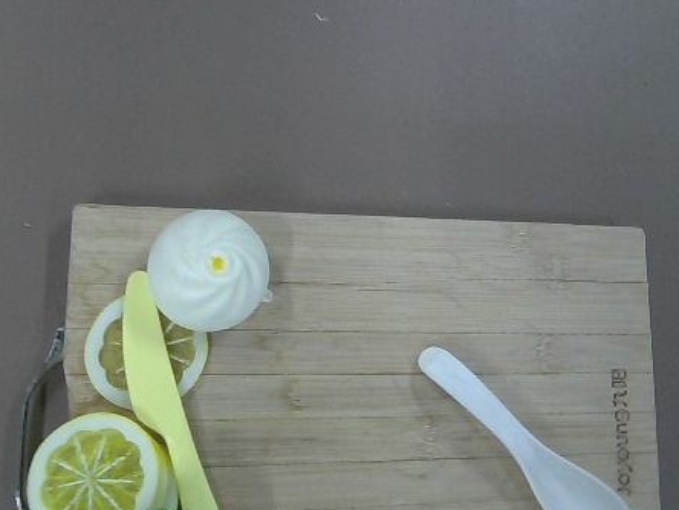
Looking at this photo, what's the depth of the point at [361, 43]?
Options: 42.2 centimeters | 70.2 centimeters
-> 42.2 centimeters
At what distance from the camera does the point at [219, 507] appear?
Options: 19.2 centimeters | 65.0 centimeters | 35.3 centimeters | 119.6 centimeters
-> 35.3 centimeters
How far away does the point at [346, 509] sit from the point where this was shot?
Options: 17.3 centimeters | 37.0 centimeters | 25.3 centimeters
-> 37.0 centimeters
